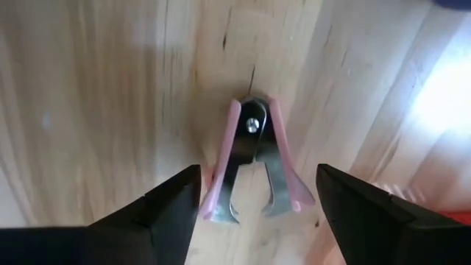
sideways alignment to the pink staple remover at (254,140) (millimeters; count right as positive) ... -5
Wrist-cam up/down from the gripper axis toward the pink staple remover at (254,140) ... up
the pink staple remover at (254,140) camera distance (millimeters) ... 106
